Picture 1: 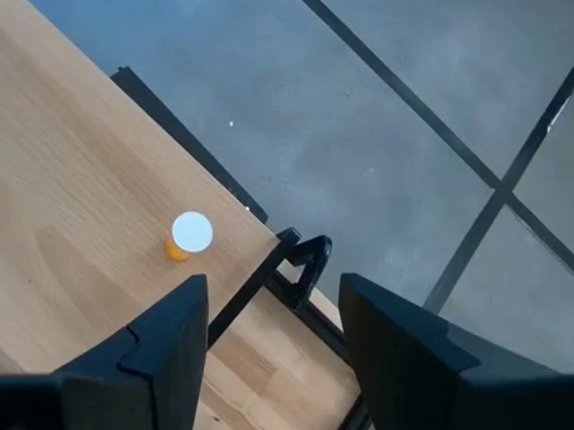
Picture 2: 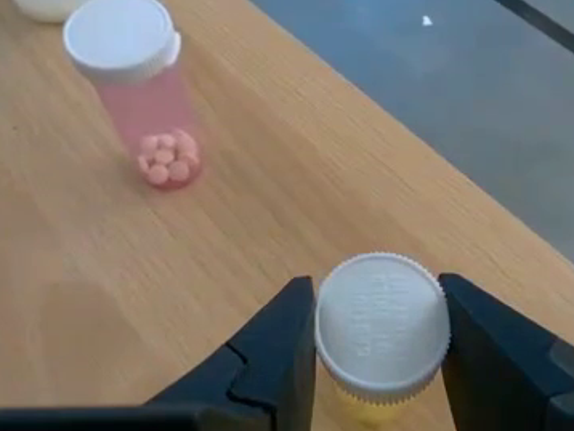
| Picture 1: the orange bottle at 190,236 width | 2.8 cm. |
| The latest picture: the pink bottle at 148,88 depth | 13.2 cm. |
